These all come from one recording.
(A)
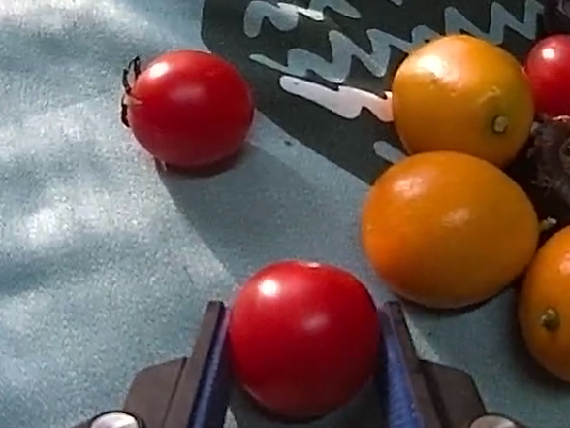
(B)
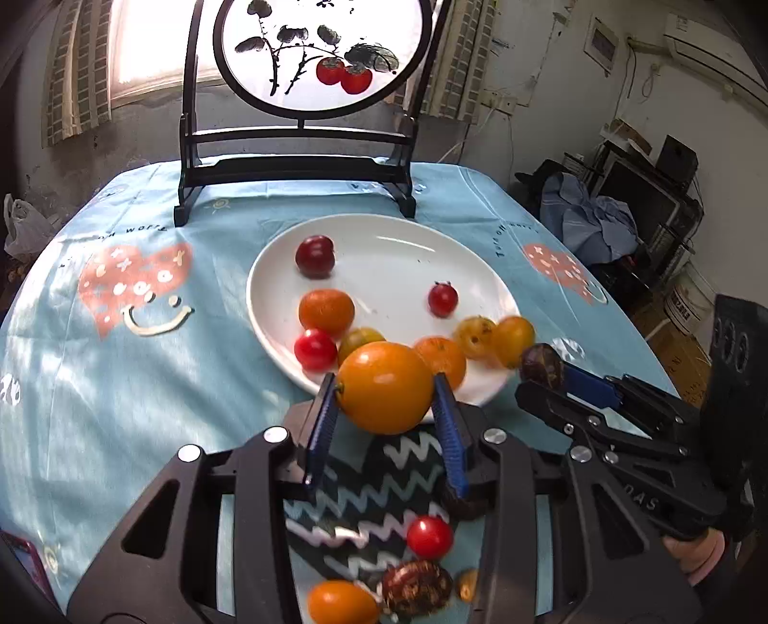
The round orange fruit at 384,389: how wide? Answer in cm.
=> 3.7 cm
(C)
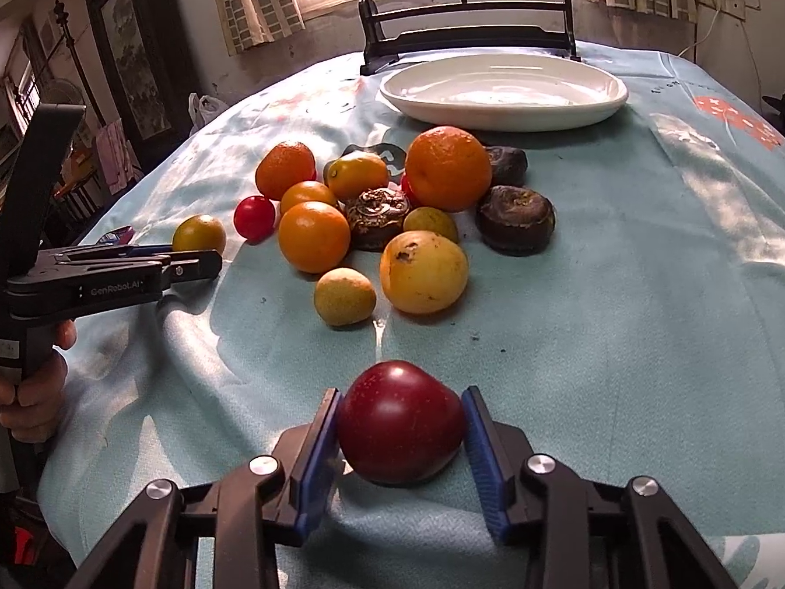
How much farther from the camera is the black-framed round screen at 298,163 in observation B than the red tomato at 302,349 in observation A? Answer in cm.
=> 29.4 cm
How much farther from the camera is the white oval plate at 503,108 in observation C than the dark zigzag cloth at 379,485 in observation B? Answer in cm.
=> 5.4 cm
